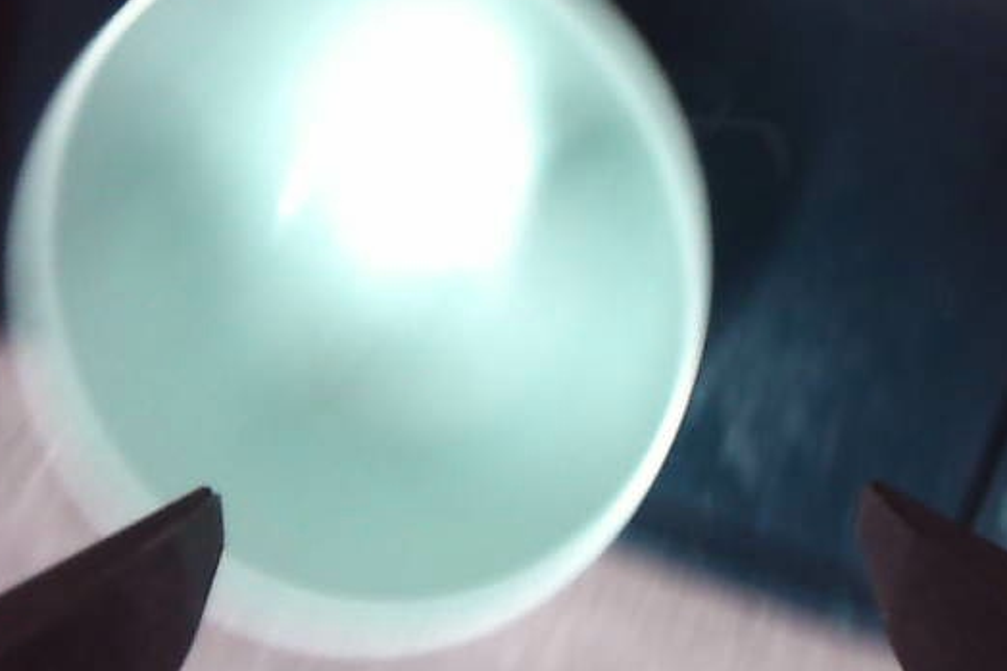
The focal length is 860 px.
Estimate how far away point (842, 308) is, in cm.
18.9
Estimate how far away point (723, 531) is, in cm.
20.1
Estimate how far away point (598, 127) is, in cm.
15.9
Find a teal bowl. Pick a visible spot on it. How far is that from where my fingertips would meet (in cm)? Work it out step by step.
Where the fingertips would meet: pixel (547, 513), depth ≈ 12.3 cm
Teal bowl: pixel (360, 239), depth ≈ 19.6 cm
Ahead = object depth − fingertip depth = 19.6 − 12.3 = 7.3 cm
Right of the fingertips ≈ -4.2 cm
Down from the fingertips ≈ -4.4 cm
Distance = √(ahead² + right² + down²) = √(7.3² + (-4.2)² + (-4.4)²) = 9.5 cm
